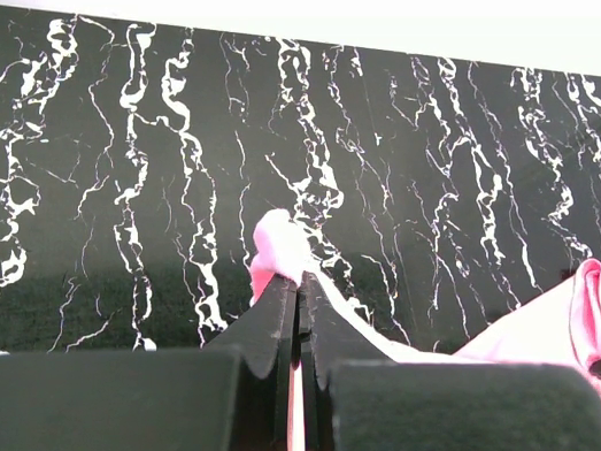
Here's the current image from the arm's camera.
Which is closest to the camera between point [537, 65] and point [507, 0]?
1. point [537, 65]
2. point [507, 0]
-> 2.
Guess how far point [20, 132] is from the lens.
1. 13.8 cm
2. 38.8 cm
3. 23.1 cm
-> 2.
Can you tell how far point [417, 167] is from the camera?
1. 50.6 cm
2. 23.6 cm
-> 1.
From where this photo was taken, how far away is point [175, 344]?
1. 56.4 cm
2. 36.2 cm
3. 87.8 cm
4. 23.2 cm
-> 2.
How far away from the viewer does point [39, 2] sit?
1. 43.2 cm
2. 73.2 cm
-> 1.
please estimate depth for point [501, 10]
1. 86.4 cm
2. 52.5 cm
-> 2.
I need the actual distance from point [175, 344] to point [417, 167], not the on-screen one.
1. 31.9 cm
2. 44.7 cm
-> 1.
